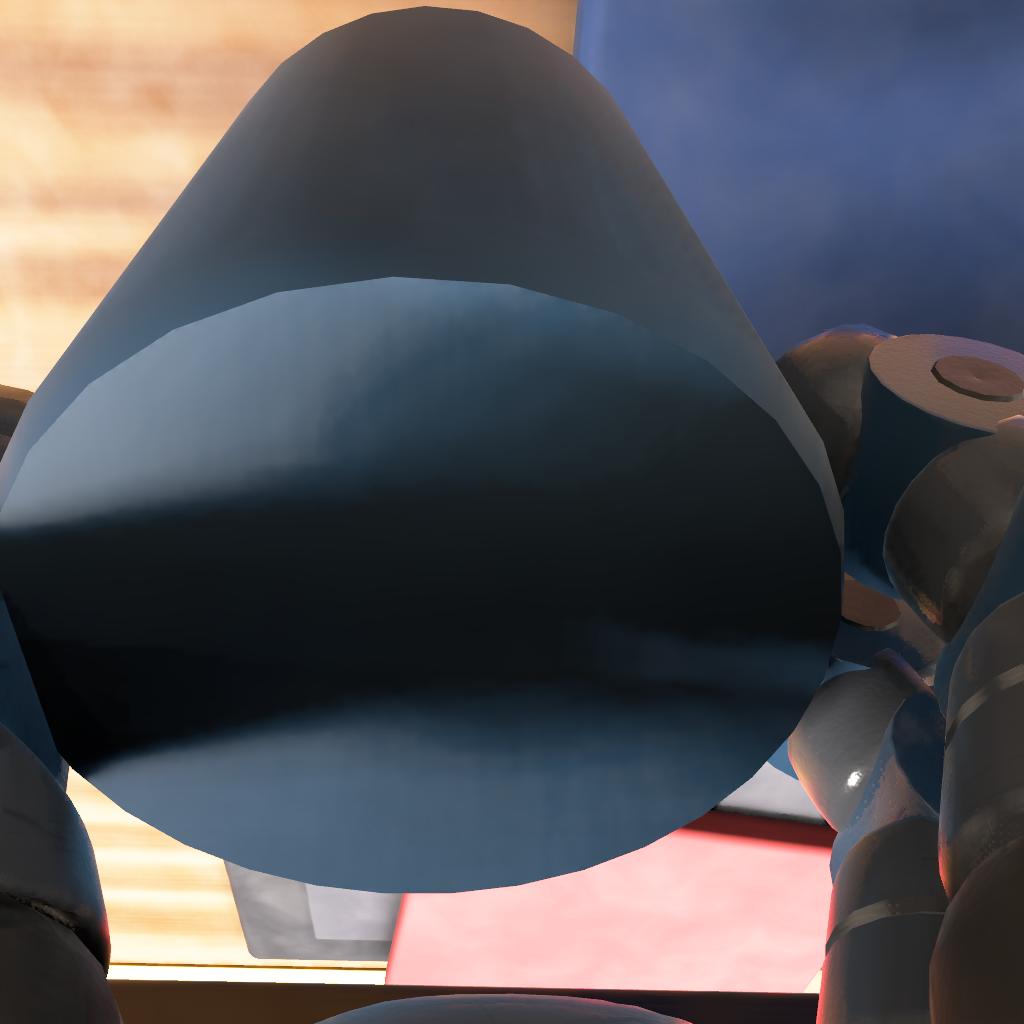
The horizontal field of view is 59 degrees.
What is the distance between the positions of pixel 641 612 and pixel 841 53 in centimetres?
25.8

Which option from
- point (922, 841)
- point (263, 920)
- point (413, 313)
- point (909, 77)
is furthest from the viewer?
point (263, 920)

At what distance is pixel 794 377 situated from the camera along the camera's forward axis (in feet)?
0.321

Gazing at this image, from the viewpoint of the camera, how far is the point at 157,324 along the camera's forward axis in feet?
0.211

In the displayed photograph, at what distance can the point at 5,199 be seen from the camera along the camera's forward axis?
337 millimetres

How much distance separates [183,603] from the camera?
78 millimetres

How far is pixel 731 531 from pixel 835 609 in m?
0.014

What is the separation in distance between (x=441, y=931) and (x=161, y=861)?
18.6 cm

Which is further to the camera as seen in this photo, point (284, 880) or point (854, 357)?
point (284, 880)

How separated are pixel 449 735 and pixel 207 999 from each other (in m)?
0.178

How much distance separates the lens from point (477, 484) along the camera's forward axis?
72mm

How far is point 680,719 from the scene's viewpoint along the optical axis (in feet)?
0.298

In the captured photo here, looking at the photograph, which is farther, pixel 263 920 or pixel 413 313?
pixel 263 920

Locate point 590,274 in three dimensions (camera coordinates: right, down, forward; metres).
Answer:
(0.006, -0.017, 0.065)

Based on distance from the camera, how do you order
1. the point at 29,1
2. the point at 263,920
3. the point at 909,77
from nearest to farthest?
the point at 909,77, the point at 29,1, the point at 263,920

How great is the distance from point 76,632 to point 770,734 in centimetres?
6.7

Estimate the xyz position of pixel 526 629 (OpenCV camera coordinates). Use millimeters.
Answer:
(1, 11, 82)

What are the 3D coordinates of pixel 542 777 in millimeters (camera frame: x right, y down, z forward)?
(3, 28, 95)

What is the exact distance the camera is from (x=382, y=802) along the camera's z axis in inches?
3.78

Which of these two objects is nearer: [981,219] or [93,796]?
[981,219]

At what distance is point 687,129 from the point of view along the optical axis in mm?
287

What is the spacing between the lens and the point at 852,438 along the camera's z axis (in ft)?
0.306

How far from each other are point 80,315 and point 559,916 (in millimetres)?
401
